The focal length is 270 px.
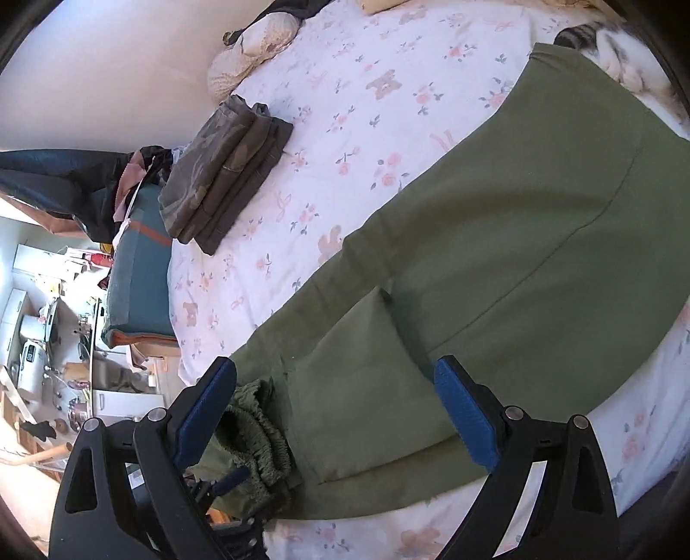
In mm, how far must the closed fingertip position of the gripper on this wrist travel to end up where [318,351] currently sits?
140

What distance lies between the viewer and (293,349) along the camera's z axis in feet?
0.967

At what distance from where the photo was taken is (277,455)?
0.825ft

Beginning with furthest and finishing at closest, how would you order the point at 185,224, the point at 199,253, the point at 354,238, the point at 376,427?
1. the point at 199,253
2. the point at 185,224
3. the point at 354,238
4. the point at 376,427

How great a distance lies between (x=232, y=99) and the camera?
39.5 cm

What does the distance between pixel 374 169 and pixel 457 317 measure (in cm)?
18.6

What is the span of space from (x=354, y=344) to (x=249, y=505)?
0.240m

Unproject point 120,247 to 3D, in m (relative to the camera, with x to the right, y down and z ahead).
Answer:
(-0.665, -0.120, 0.614)

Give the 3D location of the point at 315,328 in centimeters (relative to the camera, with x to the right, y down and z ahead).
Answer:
(-2.0, 4.4, 27.6)

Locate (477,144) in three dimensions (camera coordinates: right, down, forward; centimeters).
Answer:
(11.5, -11.5, 17.0)

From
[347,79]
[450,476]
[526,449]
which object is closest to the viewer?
[526,449]

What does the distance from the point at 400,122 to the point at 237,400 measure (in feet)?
1.268

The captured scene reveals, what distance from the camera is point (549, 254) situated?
0.132 metres

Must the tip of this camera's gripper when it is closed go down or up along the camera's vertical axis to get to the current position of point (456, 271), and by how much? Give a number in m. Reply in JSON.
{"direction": "up", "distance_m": 0.048}

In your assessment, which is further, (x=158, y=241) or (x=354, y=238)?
(x=158, y=241)

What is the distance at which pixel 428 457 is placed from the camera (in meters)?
0.169

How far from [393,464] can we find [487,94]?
14.19 inches

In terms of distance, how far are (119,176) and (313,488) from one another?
128.8 cm

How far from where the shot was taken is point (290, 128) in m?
0.400

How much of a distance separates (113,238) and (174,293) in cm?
63.1

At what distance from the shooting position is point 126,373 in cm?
201.9

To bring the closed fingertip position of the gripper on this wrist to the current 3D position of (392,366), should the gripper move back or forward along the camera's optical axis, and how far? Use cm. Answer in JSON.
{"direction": "forward", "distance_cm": 7.4}

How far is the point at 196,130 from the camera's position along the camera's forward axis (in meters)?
1.156

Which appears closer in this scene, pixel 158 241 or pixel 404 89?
pixel 404 89

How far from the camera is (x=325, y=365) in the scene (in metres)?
0.254

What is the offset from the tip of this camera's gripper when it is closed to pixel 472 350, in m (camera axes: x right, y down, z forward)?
(0.094, 0.008, 0.034)

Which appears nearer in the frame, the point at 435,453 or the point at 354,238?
the point at 435,453
